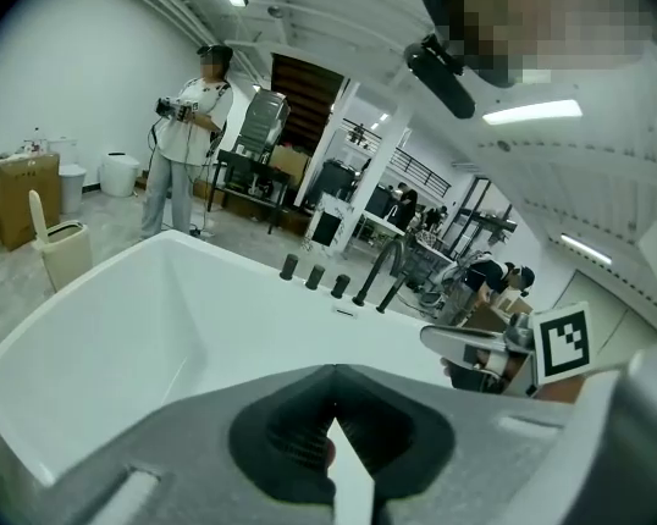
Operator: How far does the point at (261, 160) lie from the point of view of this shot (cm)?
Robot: Roughly 253.9 centimetres
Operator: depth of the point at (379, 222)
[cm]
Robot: Roughly 283.7 centimetres
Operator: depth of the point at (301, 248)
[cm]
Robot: Roughly 258.7 centimetres
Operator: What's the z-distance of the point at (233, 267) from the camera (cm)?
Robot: Roughly 59.7 centimetres
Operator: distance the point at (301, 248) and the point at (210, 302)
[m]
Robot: Roughly 2.007 metres
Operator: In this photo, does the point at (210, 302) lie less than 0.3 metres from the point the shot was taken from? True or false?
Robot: False
